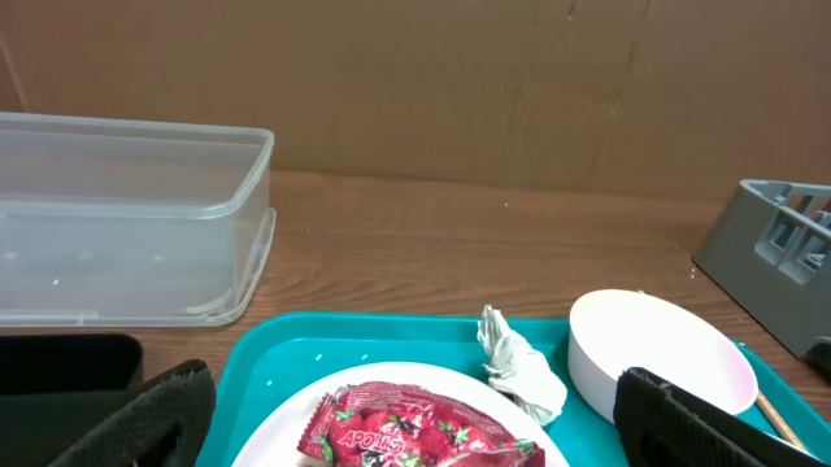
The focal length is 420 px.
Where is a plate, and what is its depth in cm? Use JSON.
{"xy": [436, 376], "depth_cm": 28.1}
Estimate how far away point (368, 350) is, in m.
0.318
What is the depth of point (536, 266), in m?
0.453
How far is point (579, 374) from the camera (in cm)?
29.3
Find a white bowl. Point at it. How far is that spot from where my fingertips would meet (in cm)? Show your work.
Where the fingertips would meet: at (412, 384), depth ~ 9.5 cm
White bowl: at (632, 330), depth ~ 33.8 cm
Forward = object depth - fingertip depth = 33.8 - 9.5 = 24.3 cm
Right of the fingertips ~ 17.5 cm
Down from the fingertips ~ 4.3 cm
Total distance = sqrt(forward**2 + right**2 + down**2) = sqrt(24.3**2 + 17.5**2 + 4.3**2) = 30.3 cm
